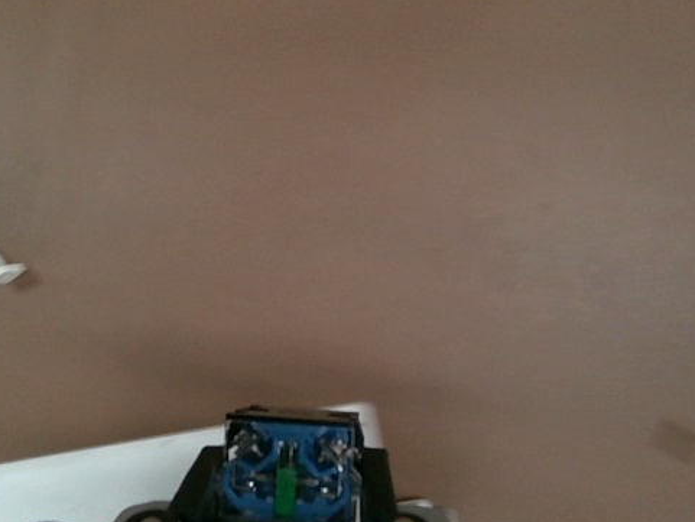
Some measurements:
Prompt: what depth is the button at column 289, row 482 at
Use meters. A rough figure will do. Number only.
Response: 0.13

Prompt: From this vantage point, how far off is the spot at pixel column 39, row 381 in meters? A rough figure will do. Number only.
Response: 0.51

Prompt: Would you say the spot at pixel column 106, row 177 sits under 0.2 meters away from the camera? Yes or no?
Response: No

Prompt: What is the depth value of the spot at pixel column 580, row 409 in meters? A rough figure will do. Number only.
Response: 0.43

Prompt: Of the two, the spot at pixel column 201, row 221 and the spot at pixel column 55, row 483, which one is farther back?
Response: spot at pixel column 201, row 221

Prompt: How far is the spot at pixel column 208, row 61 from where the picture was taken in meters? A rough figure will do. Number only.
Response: 0.50

